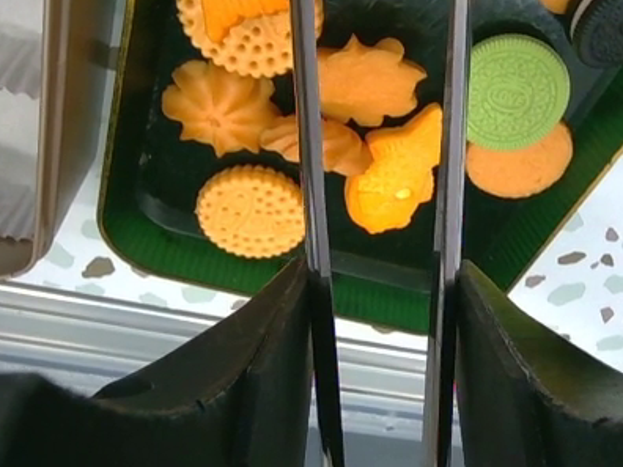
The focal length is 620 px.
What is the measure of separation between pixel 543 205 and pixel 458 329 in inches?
5.85

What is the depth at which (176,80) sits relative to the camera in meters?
0.23

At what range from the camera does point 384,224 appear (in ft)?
0.84

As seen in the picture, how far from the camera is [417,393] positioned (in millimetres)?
384

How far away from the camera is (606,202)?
0.27m

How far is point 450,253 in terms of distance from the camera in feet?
0.44

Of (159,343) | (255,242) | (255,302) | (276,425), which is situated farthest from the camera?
(159,343)

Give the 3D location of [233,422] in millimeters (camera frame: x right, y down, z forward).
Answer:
(-8, 20, 69)

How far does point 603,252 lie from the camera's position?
29.2 cm

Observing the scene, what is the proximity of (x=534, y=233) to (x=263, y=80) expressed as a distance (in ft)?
0.43

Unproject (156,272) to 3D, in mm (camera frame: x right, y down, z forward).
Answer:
(-67, 17, 282)

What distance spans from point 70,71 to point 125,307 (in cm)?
17.6

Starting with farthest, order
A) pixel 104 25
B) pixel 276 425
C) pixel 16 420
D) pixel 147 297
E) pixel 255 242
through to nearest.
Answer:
pixel 147 297
pixel 255 242
pixel 104 25
pixel 276 425
pixel 16 420

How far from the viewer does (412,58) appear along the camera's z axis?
221 mm

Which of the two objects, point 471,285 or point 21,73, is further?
point 21,73

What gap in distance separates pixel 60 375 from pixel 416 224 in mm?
229

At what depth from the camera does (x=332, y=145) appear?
0.22m

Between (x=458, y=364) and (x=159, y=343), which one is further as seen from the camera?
(x=159, y=343)

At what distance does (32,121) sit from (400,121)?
140 mm

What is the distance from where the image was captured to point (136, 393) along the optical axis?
7.4cm

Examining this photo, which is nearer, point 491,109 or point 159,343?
point 491,109

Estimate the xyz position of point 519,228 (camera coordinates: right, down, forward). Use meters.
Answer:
(0.094, -0.002, 0.271)

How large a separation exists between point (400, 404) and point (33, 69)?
0.923 ft
